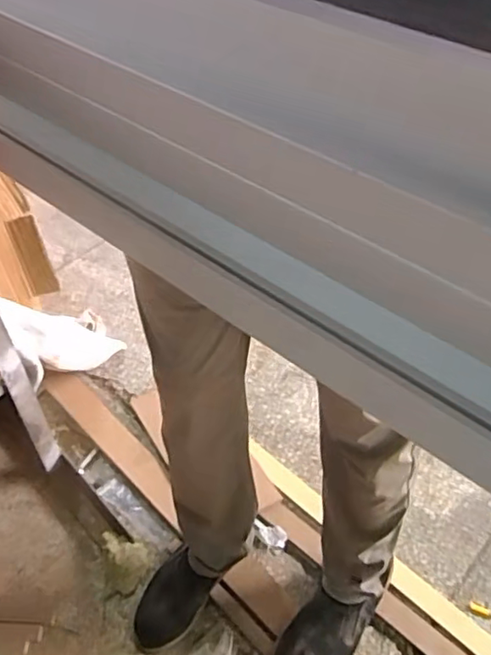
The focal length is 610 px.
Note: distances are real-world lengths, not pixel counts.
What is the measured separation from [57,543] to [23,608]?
0.405 feet

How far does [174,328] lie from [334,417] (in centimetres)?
23.6

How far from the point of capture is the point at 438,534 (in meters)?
1.083

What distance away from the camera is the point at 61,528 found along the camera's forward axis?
43.02 inches

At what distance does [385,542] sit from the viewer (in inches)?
34.22

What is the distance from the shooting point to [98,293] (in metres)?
1.548

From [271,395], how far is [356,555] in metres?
0.507

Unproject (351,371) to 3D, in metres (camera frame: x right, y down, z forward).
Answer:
(0.029, 0.012, 0.170)

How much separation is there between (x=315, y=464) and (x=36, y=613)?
562 millimetres

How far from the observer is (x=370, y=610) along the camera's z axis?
953 millimetres

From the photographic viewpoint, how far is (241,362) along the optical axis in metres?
0.671

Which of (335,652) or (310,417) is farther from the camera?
(310,417)

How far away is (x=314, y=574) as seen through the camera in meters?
1.032

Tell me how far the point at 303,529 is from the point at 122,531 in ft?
1.064

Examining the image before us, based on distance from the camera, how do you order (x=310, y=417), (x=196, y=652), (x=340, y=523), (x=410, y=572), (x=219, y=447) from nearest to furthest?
1. (x=219, y=447)
2. (x=340, y=523)
3. (x=196, y=652)
4. (x=410, y=572)
5. (x=310, y=417)

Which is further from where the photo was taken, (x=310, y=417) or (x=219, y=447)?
(x=310, y=417)

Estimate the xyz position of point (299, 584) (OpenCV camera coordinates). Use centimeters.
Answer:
(9.3, 44.0, 102.5)

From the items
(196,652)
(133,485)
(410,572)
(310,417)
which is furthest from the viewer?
(310,417)

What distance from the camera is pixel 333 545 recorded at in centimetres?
89.0

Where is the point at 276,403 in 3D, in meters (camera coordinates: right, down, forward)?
(0.067, 0.164, 1.305)

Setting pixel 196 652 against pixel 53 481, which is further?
pixel 53 481

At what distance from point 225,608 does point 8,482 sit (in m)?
0.482

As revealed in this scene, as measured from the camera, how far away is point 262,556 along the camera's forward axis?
1051 mm
